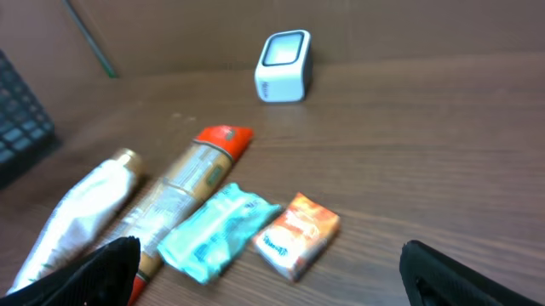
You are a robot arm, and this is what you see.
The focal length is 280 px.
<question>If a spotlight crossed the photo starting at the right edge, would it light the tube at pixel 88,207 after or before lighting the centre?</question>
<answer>after</answer>
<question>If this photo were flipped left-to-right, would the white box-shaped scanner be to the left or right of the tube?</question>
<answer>left</answer>
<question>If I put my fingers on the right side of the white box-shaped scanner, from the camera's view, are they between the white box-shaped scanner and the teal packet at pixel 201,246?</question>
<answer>no</answer>
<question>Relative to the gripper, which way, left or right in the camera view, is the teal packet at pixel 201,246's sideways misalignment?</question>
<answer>left</answer>
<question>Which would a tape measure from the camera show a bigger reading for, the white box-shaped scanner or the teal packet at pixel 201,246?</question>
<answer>the white box-shaped scanner</answer>
